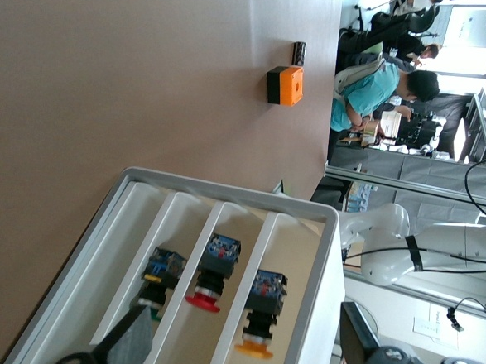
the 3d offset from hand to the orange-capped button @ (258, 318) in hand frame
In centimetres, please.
right: 0.2, down: 7.3, forward: 13.7
